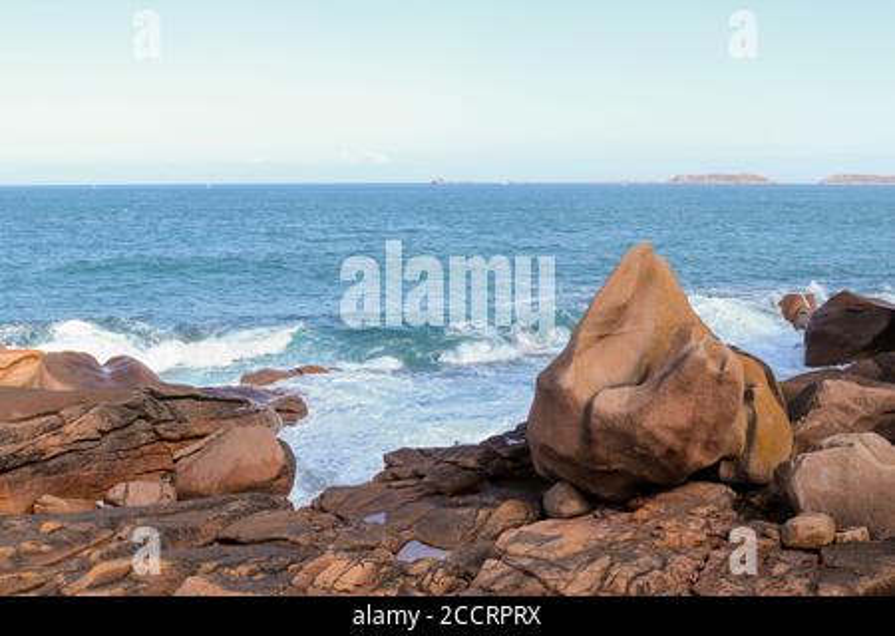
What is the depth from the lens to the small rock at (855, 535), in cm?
871.9
